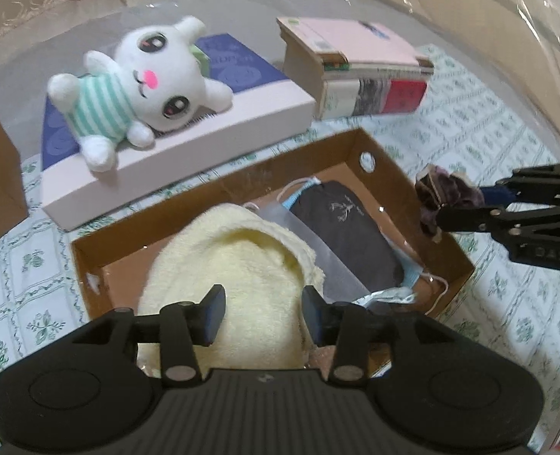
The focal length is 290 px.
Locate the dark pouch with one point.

x=349, y=232

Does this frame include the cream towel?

yep

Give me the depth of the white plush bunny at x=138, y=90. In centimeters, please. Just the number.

22.8

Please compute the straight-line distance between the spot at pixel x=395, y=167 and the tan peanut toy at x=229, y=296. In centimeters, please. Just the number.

no tan peanut toy in view

